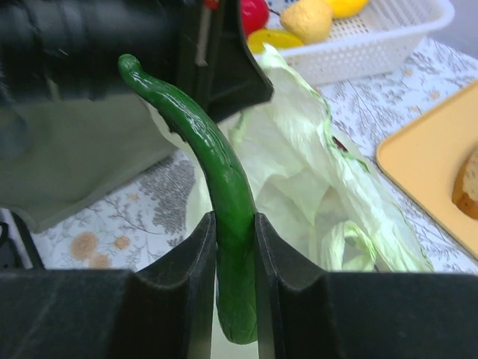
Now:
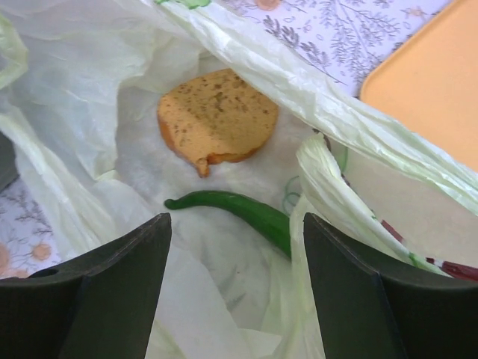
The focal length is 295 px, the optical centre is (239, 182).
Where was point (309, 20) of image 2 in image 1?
[340, 108]
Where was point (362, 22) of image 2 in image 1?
[377, 112]
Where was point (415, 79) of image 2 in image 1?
[417, 149]
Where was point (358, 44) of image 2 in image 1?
[374, 124]
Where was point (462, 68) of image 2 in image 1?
[451, 145]
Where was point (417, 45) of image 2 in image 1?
[417, 128]
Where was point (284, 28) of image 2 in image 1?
hidden
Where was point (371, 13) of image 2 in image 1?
[383, 107]
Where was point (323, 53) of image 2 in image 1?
[349, 128]
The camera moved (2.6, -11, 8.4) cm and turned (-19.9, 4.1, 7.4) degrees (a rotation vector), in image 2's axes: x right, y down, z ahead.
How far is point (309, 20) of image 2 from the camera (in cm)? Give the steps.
Same point in image 1: (340, 108)
Lens distortion: small
With the camera's turn undone = (340, 108) rotated by (19.9, -4.1, -7.4) degrees = (313, -27)
Shift in y = -27 − 20 = -47 px
Pixels from centre = -27 − 182 = -209 px
Depth = (focal length × move down − pixels from centre × move ahead) ÷ shift = (295 × (-11) − (-209) × 8.4) ÷ (-47) = (-3245 − (-1755.6)) ÷ (-47) = -1489.4 ÷ (-47) = 31.7 cm
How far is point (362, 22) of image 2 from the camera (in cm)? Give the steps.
Same point in image 1: (377, 112)
Lens distortion: small
With the camera's turn undone = (377, 112) rotated by (19.9, -4.1, -7.4) degrees = (354, -26)
Shift in y = -26 − 22 = -48 px
Pixels from centre = -26 − 182 = -208 px
Depth = (focal length × move down − pixels from centre × move ahead) ÷ shift = (295 × (-11) − (-208) × 8.4) ÷ (-48) = (-3245 − (-1747.2)) ÷ (-48) = -1497.8 ÷ (-48) = 31.2 cm
